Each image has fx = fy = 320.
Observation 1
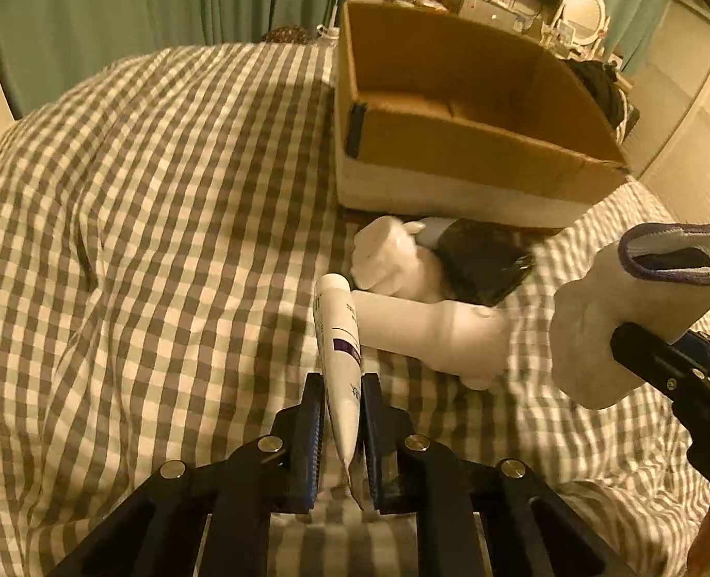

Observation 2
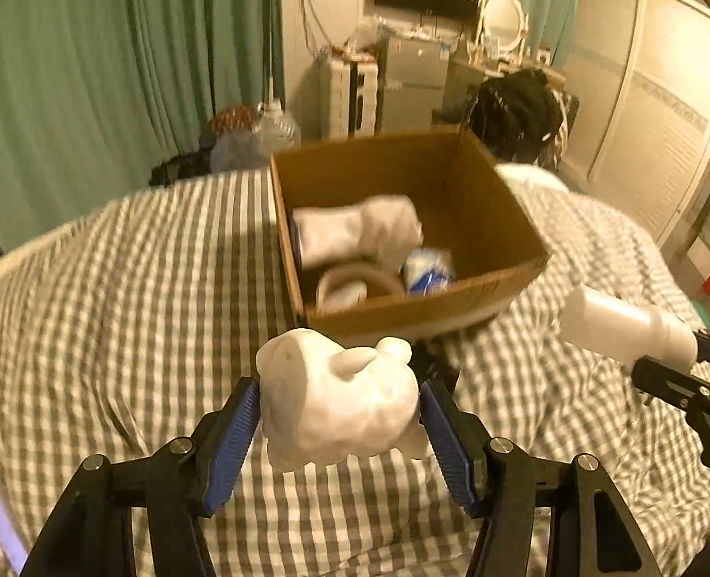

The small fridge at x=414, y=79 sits 129.3 centimeters from the camera.
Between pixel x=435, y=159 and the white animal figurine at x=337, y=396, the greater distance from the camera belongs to pixel x=435, y=159.
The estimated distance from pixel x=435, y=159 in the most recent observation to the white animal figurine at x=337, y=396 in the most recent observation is 27.2 centimeters.
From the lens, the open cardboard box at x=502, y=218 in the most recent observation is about 24.2 centimeters away.
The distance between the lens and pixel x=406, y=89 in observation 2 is 132.9 centimeters.
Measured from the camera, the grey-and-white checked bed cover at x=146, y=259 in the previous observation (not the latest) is 15.6 centimeters away.
